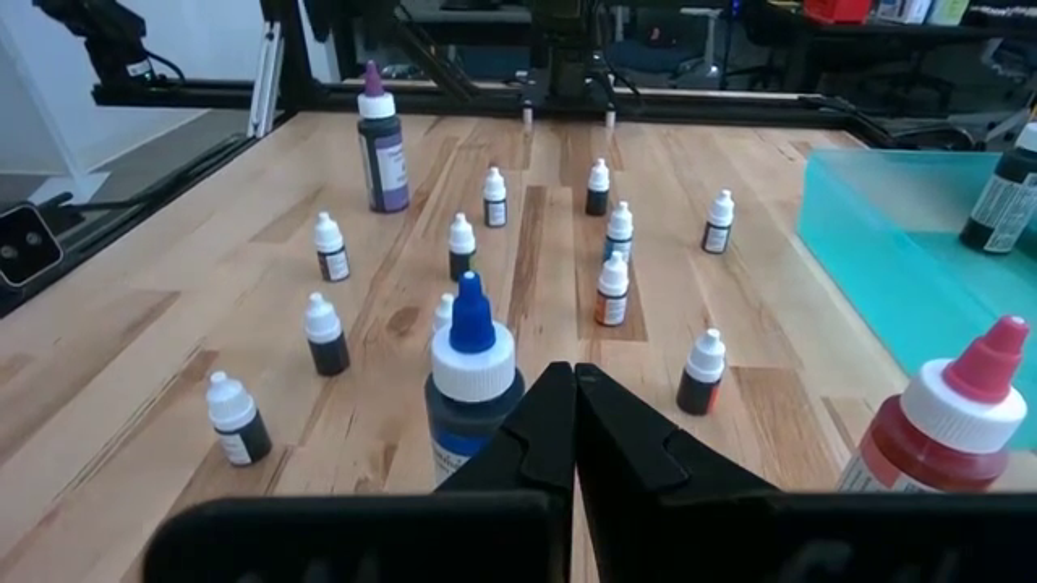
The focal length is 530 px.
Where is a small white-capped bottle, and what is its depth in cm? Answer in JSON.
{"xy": [613, 282], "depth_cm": 31.8}
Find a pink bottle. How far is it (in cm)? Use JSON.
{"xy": [942, 429], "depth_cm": 15.5}
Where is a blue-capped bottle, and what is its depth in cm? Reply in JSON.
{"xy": [473, 386], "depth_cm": 16.7}
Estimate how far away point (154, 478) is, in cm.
23.8
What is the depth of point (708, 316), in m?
0.348
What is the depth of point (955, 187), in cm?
43.0
